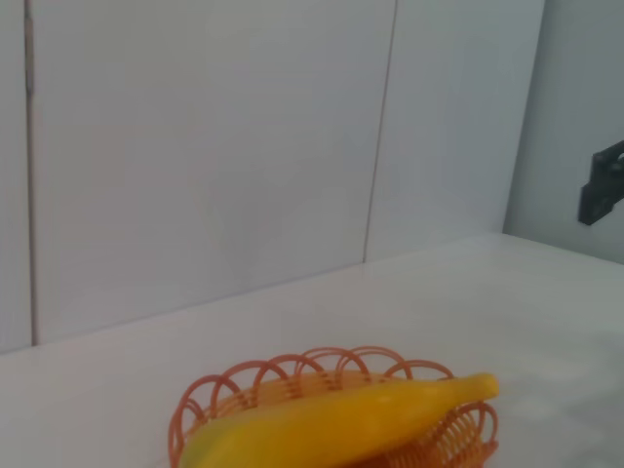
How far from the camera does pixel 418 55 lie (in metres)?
0.678

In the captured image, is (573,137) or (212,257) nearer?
(212,257)

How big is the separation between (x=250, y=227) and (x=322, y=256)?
0.399 feet

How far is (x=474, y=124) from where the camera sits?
812mm

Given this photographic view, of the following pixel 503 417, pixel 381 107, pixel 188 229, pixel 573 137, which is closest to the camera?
pixel 503 417

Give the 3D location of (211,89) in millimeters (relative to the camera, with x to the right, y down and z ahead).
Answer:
(-77, -120, 486)

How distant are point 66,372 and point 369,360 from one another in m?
0.218

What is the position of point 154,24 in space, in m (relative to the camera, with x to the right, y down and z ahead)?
(-0.110, -0.154, 0.436)

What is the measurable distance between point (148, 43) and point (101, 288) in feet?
0.616

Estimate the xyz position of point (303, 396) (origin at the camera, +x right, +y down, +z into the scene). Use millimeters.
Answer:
(-1, 93, 346)

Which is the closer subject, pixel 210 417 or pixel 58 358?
pixel 210 417

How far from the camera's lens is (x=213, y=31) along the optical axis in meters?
0.473

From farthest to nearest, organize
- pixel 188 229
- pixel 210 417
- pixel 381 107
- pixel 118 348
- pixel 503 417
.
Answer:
pixel 381 107
pixel 188 229
pixel 118 348
pixel 503 417
pixel 210 417

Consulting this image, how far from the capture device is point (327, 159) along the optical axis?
61.3 centimetres

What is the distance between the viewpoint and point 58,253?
1.405 ft

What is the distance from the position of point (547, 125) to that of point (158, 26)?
26.09 inches

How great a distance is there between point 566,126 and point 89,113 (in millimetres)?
715

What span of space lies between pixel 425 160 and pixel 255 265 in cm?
29.0

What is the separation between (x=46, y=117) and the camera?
397 millimetres

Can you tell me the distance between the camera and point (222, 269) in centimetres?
54.9

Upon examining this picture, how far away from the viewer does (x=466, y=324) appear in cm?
55.9

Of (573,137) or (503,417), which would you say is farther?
(573,137)

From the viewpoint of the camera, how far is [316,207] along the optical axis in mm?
621
